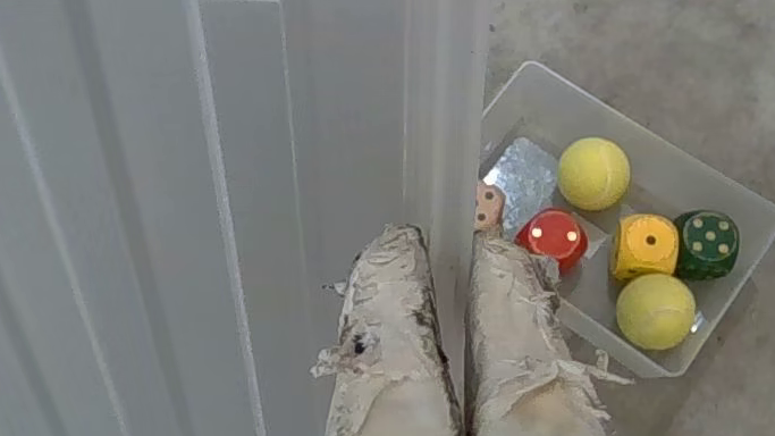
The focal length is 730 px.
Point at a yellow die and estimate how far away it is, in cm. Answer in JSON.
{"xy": [645, 245], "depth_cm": 62.9}
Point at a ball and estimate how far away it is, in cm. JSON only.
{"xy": [594, 172], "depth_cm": 64.8}
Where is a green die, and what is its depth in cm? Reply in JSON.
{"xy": [705, 228], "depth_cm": 62.8}
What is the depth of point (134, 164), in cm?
14.1
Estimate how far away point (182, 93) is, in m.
0.131
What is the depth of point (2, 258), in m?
0.157
